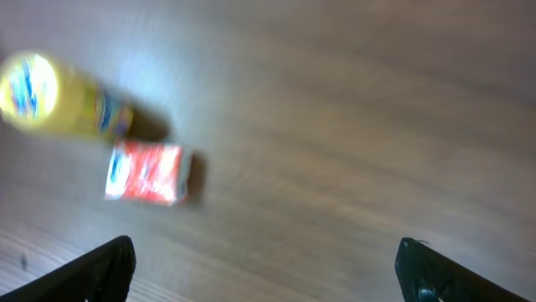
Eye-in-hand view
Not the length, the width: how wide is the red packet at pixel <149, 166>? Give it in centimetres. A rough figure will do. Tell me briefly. 7 centimetres, roughly.
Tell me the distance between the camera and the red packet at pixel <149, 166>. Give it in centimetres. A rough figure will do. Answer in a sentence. The camera is 24 centimetres from the red packet at pixel <149, 166>.
